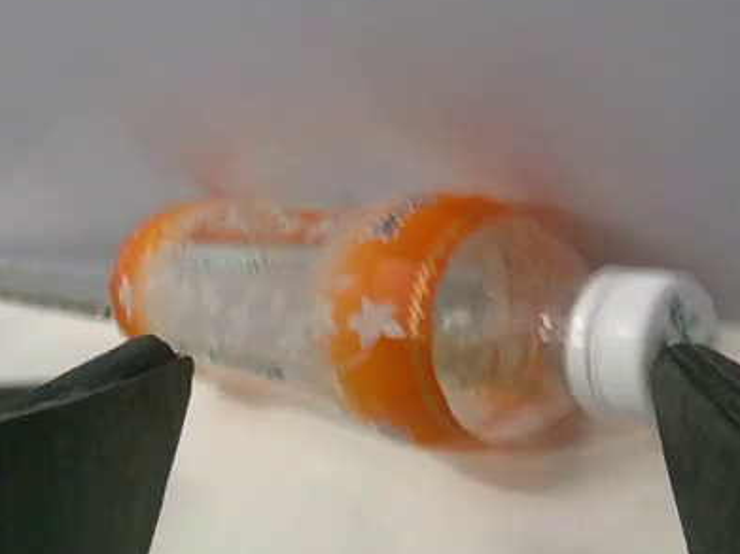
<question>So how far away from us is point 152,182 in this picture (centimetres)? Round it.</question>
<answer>I'd estimate 34 cm.</answer>
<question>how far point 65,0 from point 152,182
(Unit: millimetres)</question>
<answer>Just about 104 mm.</answer>
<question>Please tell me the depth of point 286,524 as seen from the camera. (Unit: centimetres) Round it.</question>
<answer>Somewhere near 25 cm.</answer>
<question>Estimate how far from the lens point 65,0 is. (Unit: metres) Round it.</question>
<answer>Its depth is about 0.24 m.</answer>
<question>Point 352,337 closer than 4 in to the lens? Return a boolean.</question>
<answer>false</answer>
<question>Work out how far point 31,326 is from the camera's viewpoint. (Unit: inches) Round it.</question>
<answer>Estimated at 20 in.</answer>
